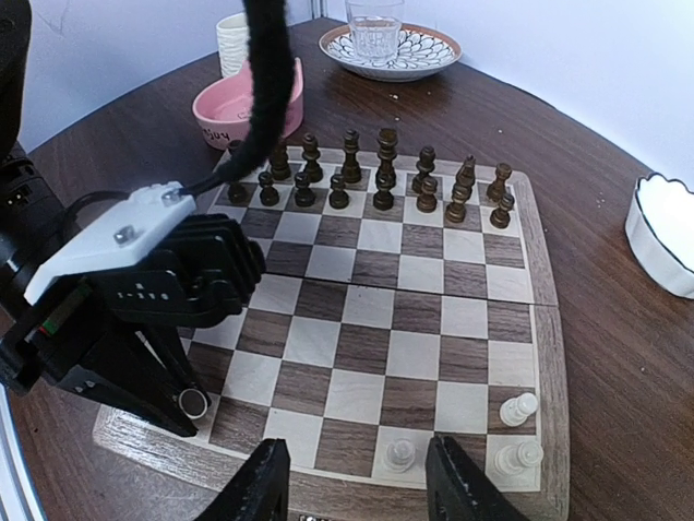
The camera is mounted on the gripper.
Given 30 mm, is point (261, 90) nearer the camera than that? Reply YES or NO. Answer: NO
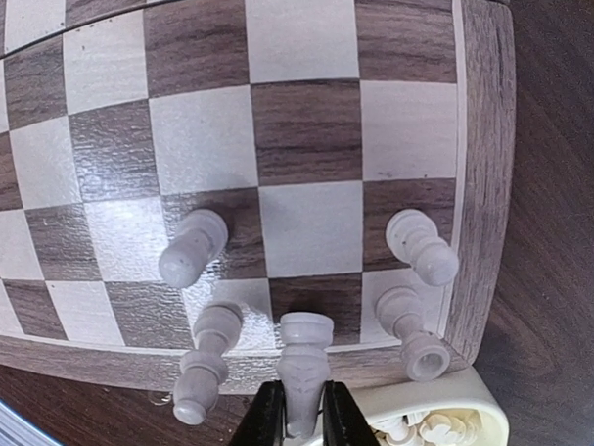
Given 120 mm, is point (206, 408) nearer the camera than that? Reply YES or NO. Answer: YES
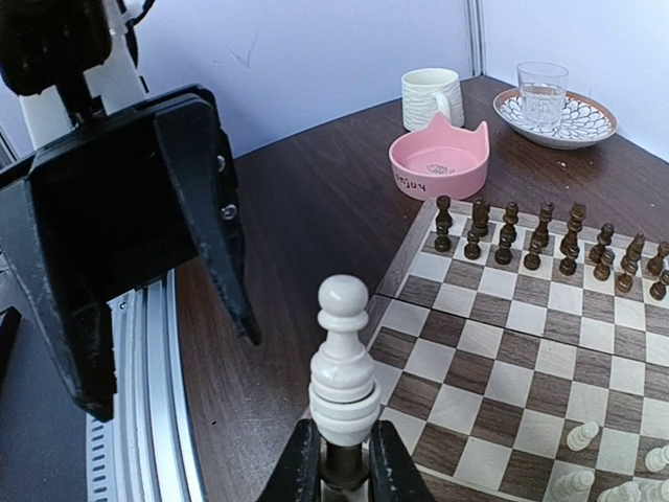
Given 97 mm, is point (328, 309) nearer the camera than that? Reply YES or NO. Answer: YES
